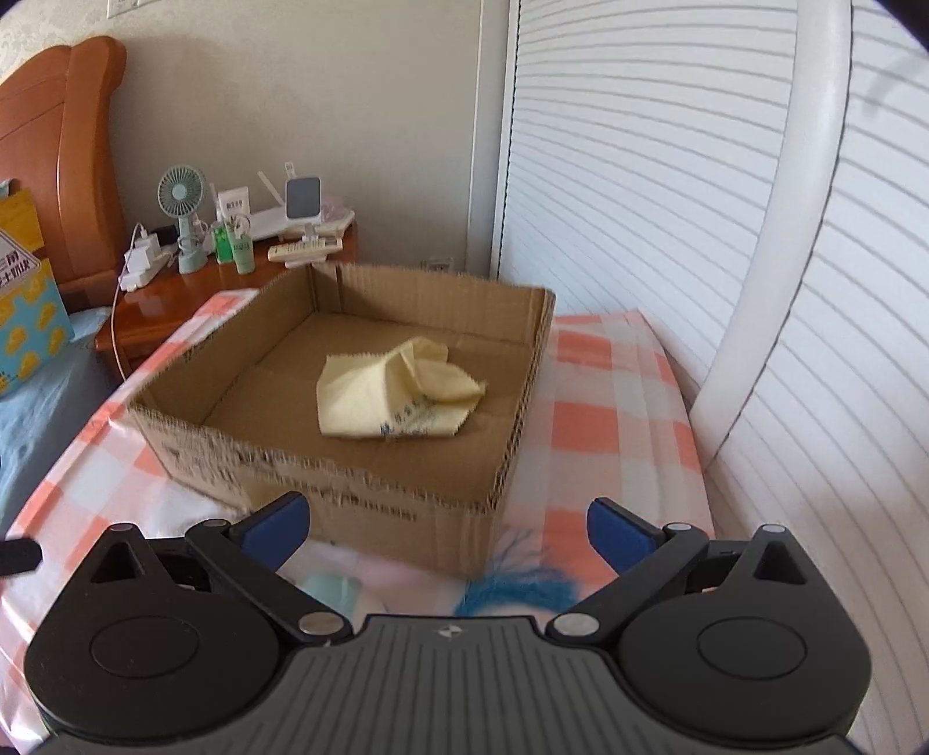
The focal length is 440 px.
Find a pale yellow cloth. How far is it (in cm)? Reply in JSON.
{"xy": [407, 389], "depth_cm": 31.1}
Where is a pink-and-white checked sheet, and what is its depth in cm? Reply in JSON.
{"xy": [608, 428], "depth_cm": 33.9}
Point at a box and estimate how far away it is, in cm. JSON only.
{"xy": [227, 417], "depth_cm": 32.3}
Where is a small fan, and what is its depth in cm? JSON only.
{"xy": [182, 184], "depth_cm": 62.7}
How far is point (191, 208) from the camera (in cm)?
65.8
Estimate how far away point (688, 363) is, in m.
0.418
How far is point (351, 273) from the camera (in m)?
0.417
